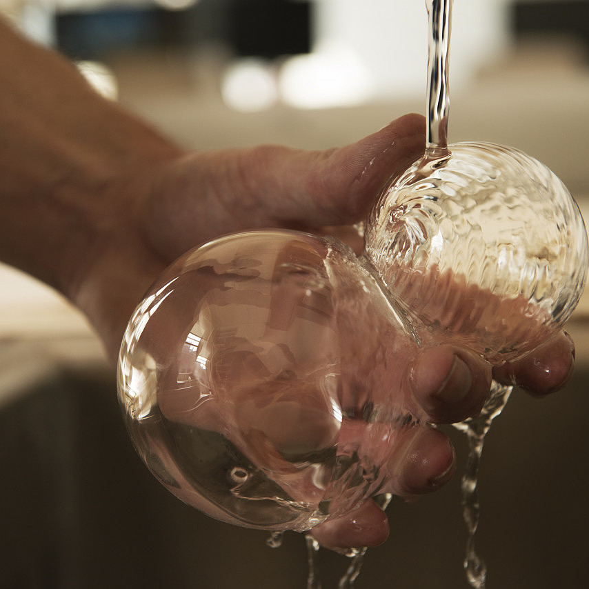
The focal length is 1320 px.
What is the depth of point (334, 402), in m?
0.438
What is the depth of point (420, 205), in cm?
45.6
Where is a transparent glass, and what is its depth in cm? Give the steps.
Location: (341, 334)
Edges: (143, 457), (567, 196)
Apparent span = √((567 − 143)² + (457 − 196)²) = 498 px
Physical span ≈ 17.0 cm
Depth = focal length × physical span ÷ apparent span = 1320 × 17.0 ÷ 498 = 45.1 cm
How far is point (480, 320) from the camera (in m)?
0.460
